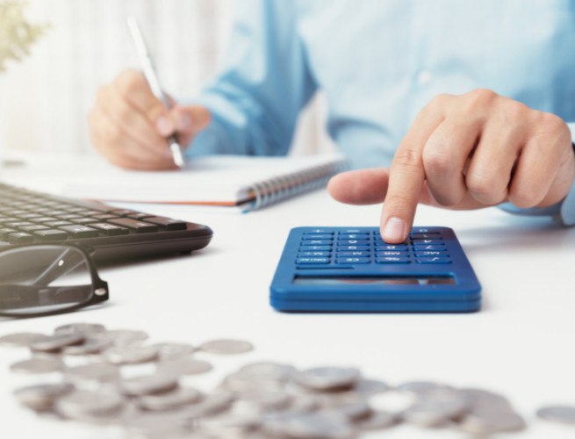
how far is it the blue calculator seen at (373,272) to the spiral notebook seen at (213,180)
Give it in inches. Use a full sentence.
The 3D distance between the blue calculator seen at (373,272) and the spiral notebook seen at (213,180) comes to 11 in.

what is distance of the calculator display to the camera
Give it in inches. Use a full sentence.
The range from the camera to the calculator display is 18 in.

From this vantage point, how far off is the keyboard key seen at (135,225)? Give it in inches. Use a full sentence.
The camera is separated from the keyboard key seen at (135,225) by 21 in.

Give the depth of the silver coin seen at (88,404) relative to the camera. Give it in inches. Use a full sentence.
In this image, the depth of the silver coin seen at (88,404) is roughly 14 in.

